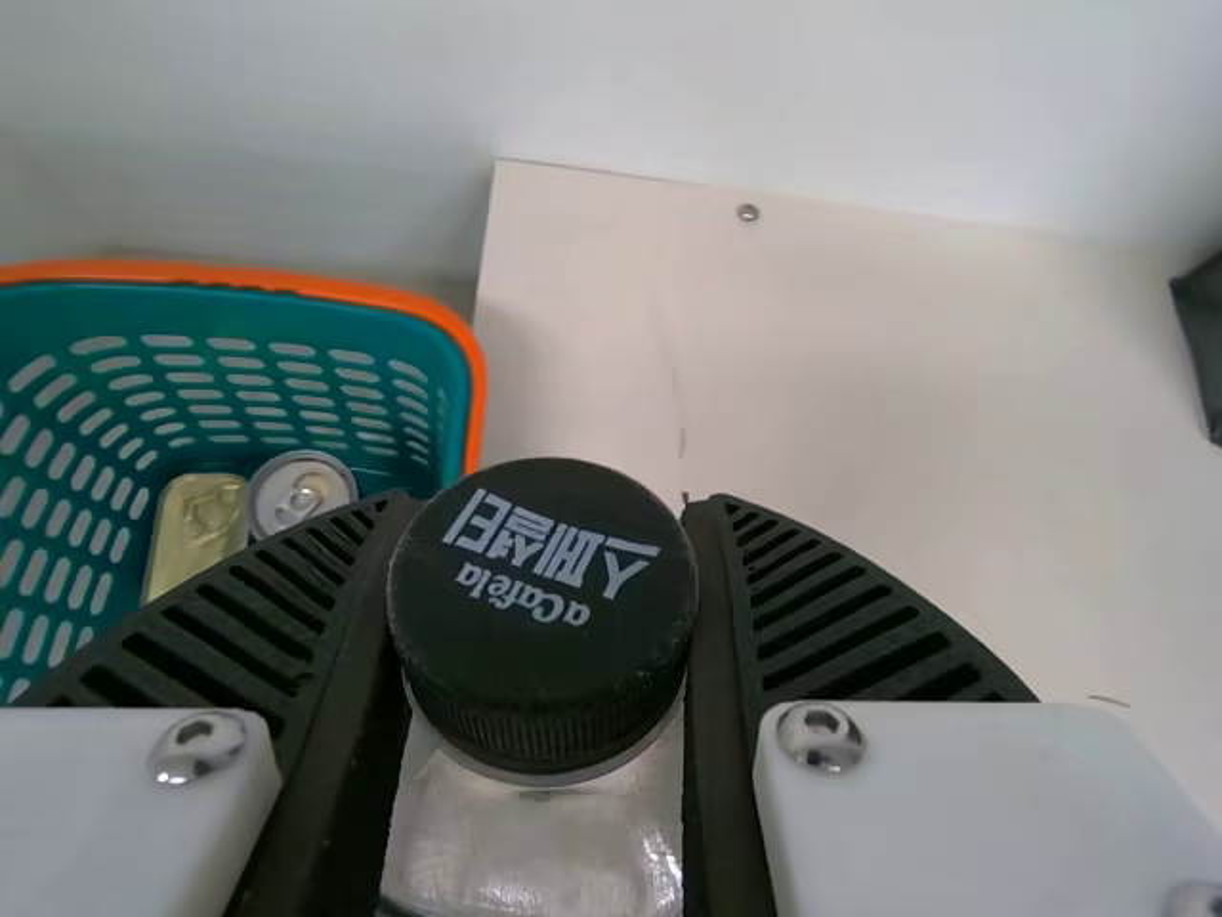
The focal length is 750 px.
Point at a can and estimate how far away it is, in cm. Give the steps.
Pixel: (298, 486)
Edges: (249, 505), (345, 466)
Size in pixels = √((345 − 249)² + (505 − 466)²) = 104 px
Actual size ≈ 5.0 cm
Distance = focal length × actual size / size in pixels = 750 × 5.0 / 104 = 36.1 cm
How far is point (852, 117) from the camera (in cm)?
44.5
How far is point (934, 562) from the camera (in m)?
0.420
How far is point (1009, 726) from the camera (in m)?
0.068
